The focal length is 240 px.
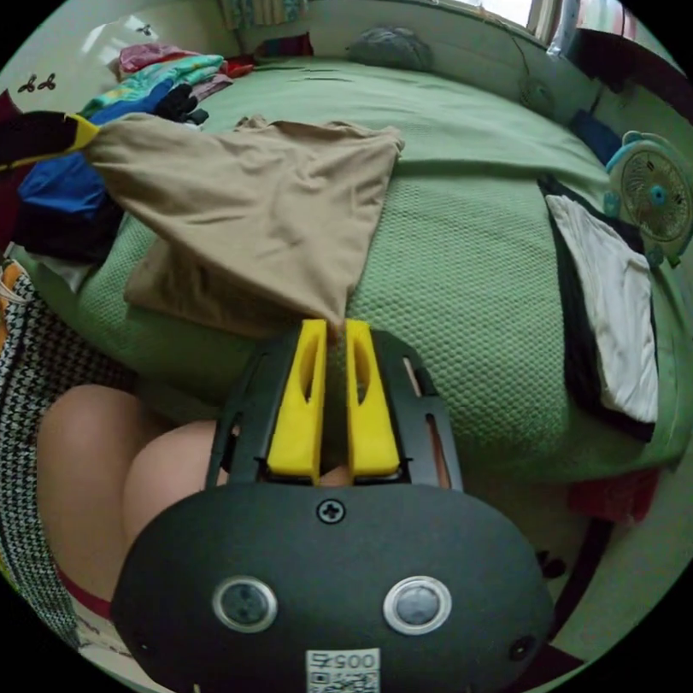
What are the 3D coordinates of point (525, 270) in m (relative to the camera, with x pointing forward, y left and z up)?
(0.236, -0.217, 0.088)

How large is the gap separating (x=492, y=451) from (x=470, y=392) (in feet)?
0.25

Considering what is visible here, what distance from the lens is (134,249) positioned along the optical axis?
24.6cm

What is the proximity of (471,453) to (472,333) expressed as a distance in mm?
119

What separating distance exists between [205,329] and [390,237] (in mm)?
222

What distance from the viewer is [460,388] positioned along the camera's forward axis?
201 millimetres

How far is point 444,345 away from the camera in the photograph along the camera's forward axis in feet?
0.69

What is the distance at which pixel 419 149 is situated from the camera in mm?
311

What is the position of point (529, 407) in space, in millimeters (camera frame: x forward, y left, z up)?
(195, -180, -62)

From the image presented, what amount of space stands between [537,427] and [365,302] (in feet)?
0.71

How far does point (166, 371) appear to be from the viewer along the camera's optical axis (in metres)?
0.23

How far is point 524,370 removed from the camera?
0.20m

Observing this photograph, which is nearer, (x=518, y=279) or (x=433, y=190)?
(x=518, y=279)

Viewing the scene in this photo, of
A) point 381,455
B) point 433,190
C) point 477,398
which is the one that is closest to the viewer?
point 381,455

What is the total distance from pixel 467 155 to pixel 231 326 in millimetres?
415

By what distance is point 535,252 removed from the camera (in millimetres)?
243

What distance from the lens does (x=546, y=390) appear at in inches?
7.63

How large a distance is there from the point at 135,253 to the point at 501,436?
503mm

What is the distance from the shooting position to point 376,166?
0.826ft

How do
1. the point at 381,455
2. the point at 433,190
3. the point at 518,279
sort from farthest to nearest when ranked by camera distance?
the point at 433,190 → the point at 518,279 → the point at 381,455

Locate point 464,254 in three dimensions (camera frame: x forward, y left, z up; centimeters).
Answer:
(24.5, -13.6, 10.3)

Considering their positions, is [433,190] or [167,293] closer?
[167,293]
